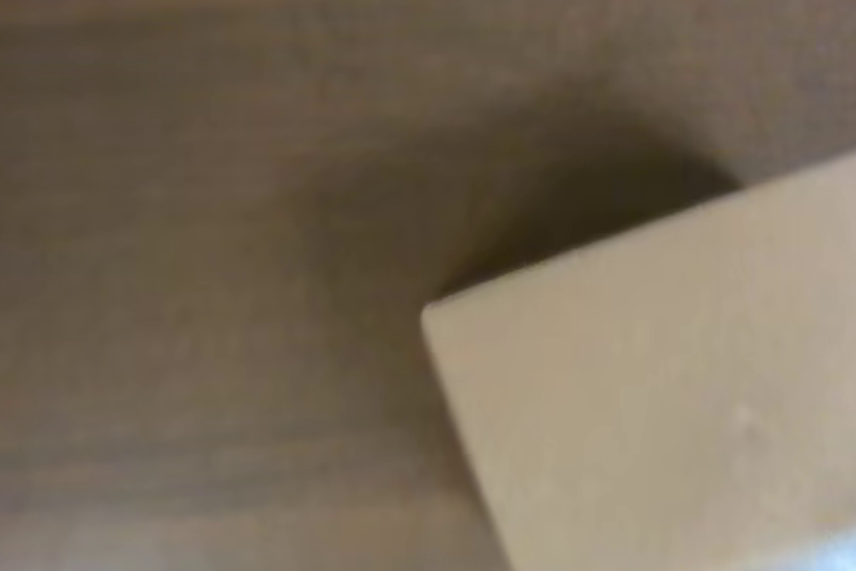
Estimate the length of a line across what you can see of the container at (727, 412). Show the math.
Actual size ≈ 14.3 cm
Edges: (664, 220), (787, 555)
Size in the image = √((787 − 664)² + (555 − 220)²) = 357 px
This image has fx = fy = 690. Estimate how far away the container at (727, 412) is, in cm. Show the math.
Depth = focal length × actual size ÷ size in the image = 690 × 14.3 ÷ 357 = 27.6 cm
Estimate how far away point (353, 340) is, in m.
0.376
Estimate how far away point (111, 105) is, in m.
0.370
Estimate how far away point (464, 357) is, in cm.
27.6
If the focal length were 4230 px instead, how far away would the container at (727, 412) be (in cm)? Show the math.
Depth = focal length × actual size ÷ size in the image = 4230 × 14.3 ÷ 357 = 169.4 cm
